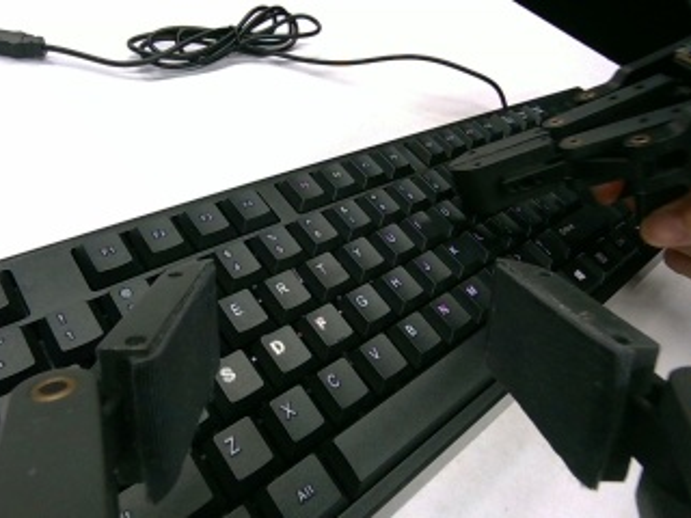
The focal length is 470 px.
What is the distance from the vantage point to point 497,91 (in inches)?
13.12

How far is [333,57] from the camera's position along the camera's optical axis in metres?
0.332

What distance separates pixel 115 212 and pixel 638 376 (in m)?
0.186

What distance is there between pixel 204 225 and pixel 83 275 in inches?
1.72

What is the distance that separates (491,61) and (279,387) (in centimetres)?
36.7

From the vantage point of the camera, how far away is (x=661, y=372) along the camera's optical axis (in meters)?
0.225

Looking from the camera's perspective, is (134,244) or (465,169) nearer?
(134,244)

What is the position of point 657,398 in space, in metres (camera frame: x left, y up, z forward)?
(-0.045, -0.020, 0.070)

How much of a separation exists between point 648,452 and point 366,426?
8.7cm

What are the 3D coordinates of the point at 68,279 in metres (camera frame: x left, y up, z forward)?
(0.088, -0.007, 0.143)

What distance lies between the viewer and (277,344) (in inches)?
5.88

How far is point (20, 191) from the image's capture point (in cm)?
18.1

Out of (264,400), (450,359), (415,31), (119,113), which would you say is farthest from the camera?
(415,31)

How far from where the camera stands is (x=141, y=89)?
247mm

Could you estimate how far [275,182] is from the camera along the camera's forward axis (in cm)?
20.0

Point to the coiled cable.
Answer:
[221, 37]

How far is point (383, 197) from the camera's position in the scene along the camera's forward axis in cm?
21.0

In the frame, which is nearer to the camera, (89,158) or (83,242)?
(83,242)
